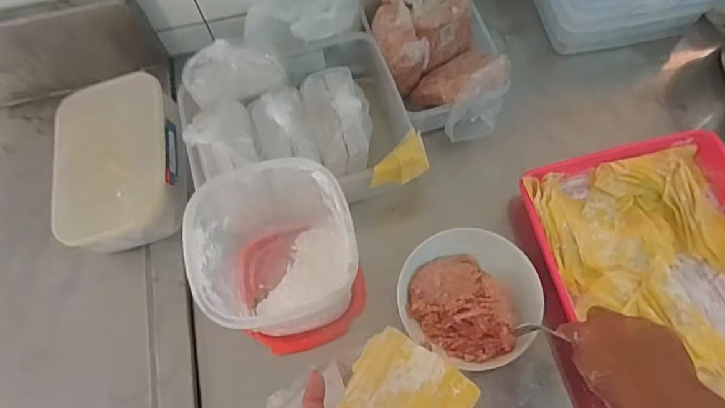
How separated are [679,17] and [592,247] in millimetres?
385

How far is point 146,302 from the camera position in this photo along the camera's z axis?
0.661 meters

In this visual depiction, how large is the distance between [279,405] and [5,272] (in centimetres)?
44.1

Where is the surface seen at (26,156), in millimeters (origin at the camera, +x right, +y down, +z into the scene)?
(-512, -72, 767)

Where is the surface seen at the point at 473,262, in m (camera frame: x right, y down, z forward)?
(0.143, 0.075, 0.636)

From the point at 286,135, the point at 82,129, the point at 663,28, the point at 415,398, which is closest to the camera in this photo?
the point at 415,398

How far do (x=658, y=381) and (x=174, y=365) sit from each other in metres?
0.525

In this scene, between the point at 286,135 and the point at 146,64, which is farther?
the point at 146,64

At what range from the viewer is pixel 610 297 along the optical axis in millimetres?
611

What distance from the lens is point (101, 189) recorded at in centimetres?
63.6

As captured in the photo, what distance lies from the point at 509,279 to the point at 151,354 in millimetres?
462

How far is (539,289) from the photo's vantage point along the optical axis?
1.930ft

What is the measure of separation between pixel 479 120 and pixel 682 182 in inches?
10.87

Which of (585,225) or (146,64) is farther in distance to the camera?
(146,64)

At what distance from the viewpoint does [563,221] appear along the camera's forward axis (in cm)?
64.4

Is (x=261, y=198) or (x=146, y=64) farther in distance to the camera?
(x=146, y=64)

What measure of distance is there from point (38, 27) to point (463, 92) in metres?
0.566

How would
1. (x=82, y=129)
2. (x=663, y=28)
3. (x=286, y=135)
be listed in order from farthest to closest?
(x=663, y=28) > (x=82, y=129) > (x=286, y=135)

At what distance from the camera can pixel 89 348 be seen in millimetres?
672

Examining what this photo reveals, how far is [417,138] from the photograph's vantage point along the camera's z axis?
2.085 ft

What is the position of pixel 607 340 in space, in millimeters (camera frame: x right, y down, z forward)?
(211, 118, 423)

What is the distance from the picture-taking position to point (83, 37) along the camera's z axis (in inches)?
27.68

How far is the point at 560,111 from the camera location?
2.451 feet
